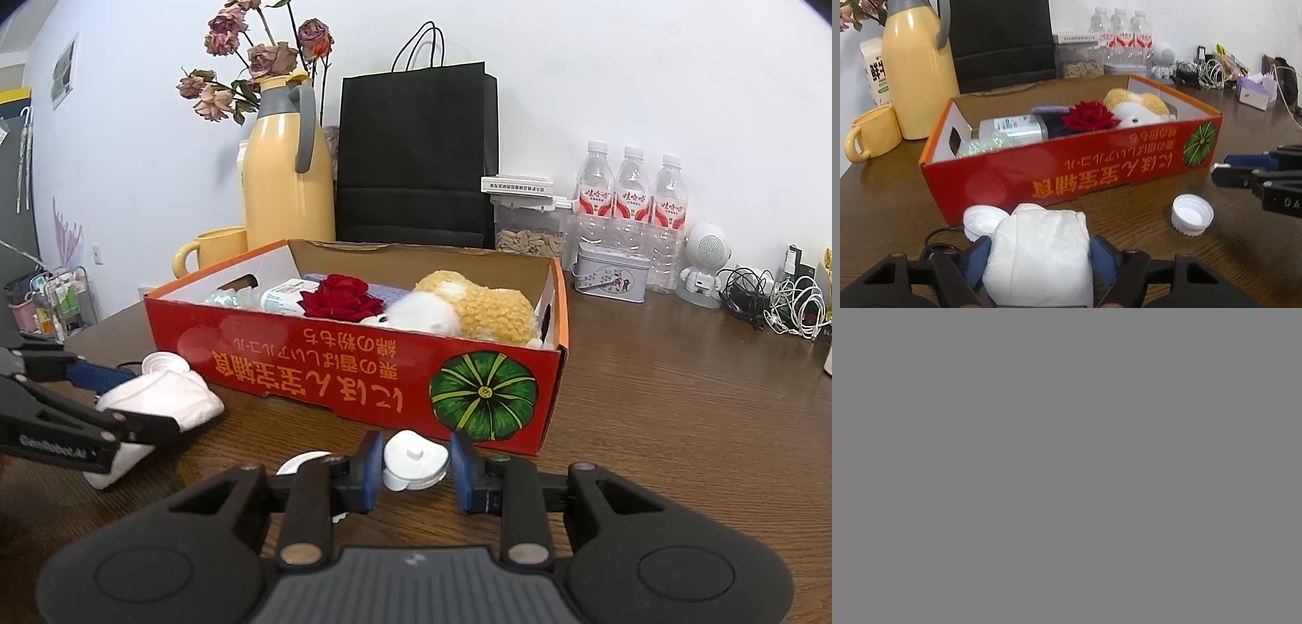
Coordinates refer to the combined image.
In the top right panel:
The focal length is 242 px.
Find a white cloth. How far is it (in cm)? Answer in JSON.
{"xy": [1040, 256], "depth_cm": 13.0}
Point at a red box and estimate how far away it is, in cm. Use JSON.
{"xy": [1076, 171], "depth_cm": 21.4}
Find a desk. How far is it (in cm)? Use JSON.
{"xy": [1242, 250], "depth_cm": 15.5}
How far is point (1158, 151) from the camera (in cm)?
22.5
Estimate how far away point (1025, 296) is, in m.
0.12
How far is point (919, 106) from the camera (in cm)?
38.2
